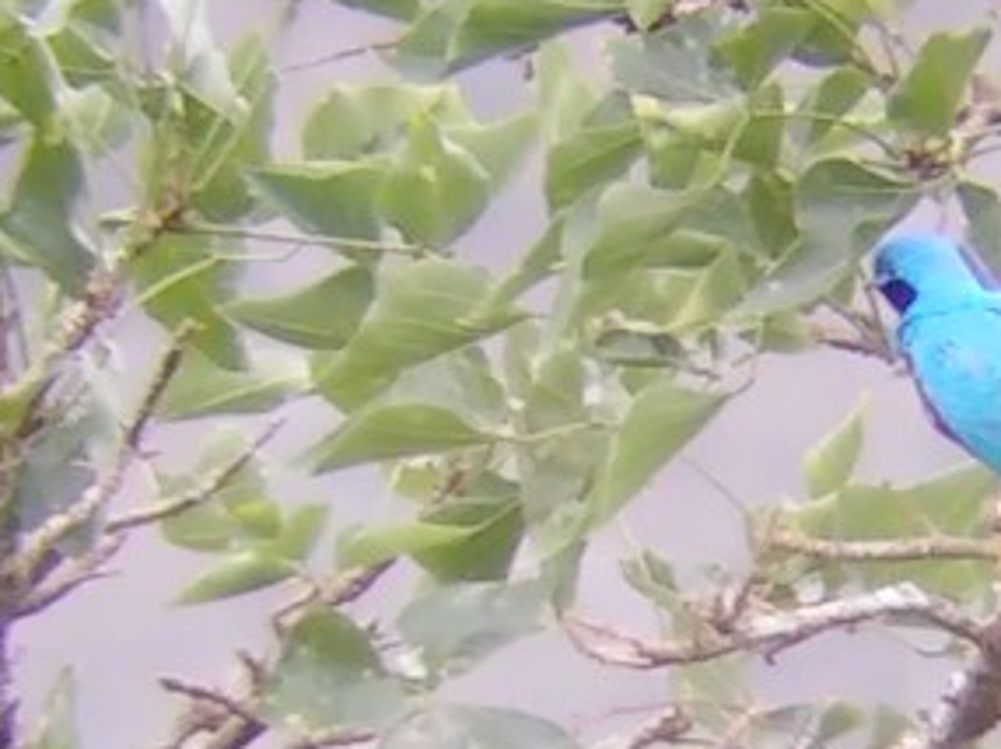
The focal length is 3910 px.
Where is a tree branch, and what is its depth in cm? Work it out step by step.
Pixel: (768, 628)
Edge pixels: (575, 645), (953, 607)
Apparent size = sqrt((953 - 575)^2 + (645 - 607)^2) = 380 px
True size: about 18.2 cm
Distance = focal length * true size / apparent size = 3910 * 18.2 / 380 = 187.3 cm
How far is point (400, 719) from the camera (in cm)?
183.8
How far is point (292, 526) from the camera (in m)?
2.11
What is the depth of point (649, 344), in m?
1.79
